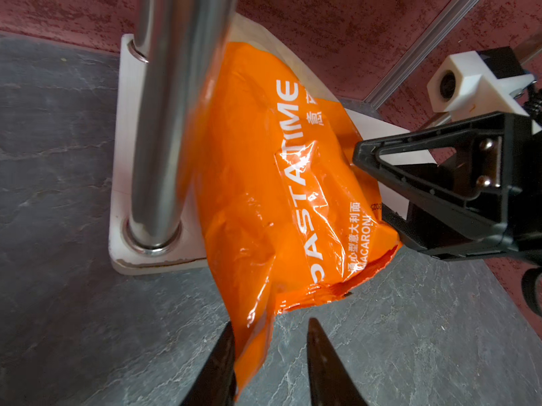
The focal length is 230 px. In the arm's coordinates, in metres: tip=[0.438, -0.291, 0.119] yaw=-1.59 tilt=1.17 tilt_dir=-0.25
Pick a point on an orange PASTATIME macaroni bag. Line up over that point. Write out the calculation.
Orange PASTATIME macaroni bag: pixel (267, 193)
Going straight down, the gripper lands at: (271, 333)
Error right in the image: about -0.009 m
Error up in the image: about 0.056 m
Image right, in the arm's axes = (cos(yaw), sin(yaw)) = (cos(-1.59), sin(-1.59)) = (-0.019, -1.000)
Image up, in the arm's axes = (-sin(yaw), cos(yaw)) = (1.000, -0.019)
Move = error right * image right + error up * image up = -0.009 * (-0.019, -1.000) + 0.056 * (1.000, -0.019) = (0.056, 0.008) m
Target = tip + move = (0.438, -0.291) + (0.056, 0.008) = (0.494, -0.283) m
Distance to move = sqrt(0.056^2 + 0.008^2) = 0.057 m
Lined up before moving (within 0.02 m)? 0.057 >= 0.02, so no
